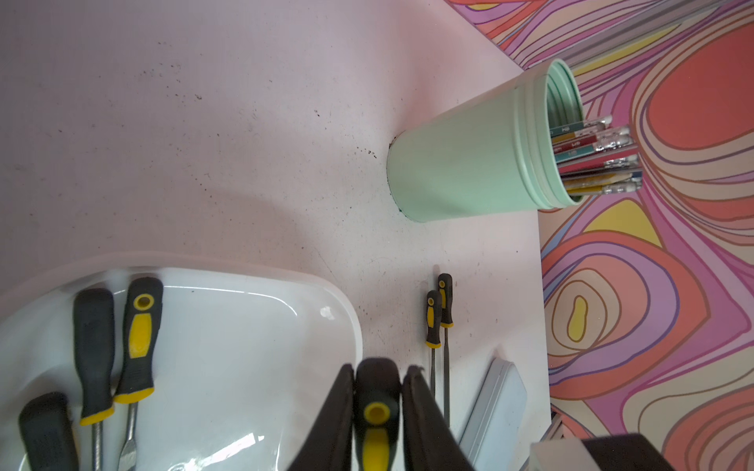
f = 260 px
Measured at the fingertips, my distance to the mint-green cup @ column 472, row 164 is 17.3cm.
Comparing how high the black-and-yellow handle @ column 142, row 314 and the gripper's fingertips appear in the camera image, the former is higher.
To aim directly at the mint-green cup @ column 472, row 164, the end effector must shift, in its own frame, up.
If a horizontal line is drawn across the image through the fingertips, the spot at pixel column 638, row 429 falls below it.
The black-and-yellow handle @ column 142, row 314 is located 13.8cm from the end effector's fingertips.
